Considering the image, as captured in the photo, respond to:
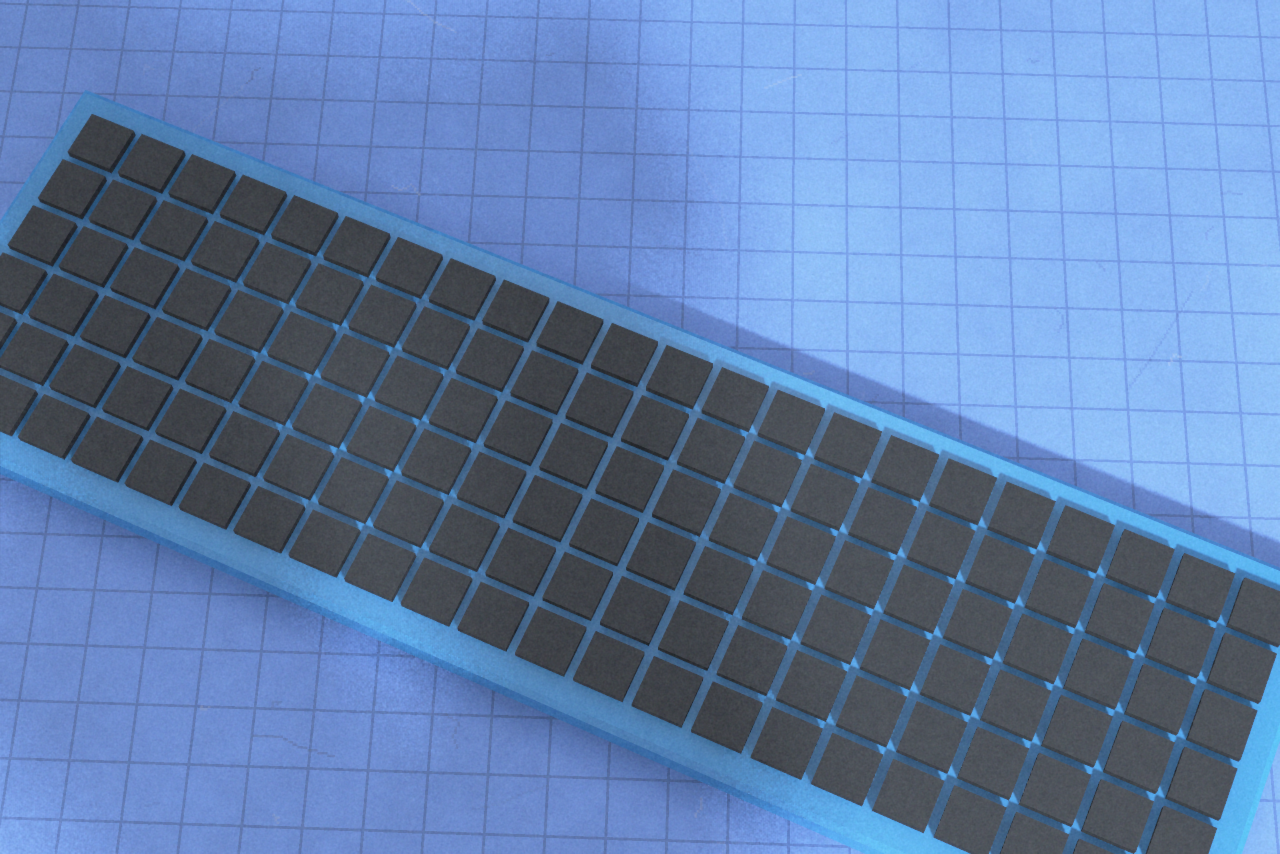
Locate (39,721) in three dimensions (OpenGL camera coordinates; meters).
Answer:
(-0.181, -0.089, -0.632)

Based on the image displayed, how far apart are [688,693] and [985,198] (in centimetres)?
20.4

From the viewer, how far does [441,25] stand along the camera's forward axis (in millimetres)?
731

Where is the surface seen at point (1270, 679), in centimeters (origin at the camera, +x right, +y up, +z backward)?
(18.6, -7.5, -62.1)

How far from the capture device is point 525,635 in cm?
62.4

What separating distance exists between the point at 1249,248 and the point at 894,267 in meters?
0.118

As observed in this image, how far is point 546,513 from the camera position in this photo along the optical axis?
0.640 meters

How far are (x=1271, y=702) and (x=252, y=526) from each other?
1.013ft

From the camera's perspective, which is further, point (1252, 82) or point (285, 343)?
point (1252, 82)

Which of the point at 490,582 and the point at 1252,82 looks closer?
the point at 490,582

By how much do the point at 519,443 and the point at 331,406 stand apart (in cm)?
6.0

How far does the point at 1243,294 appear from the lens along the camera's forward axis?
687 mm

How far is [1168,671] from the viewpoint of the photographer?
622 millimetres

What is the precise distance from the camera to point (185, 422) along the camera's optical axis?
2.141 ft

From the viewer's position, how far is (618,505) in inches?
25.35

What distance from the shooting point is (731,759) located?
2.008ft

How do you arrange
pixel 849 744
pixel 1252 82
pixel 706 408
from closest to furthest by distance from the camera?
1. pixel 849 744
2. pixel 706 408
3. pixel 1252 82
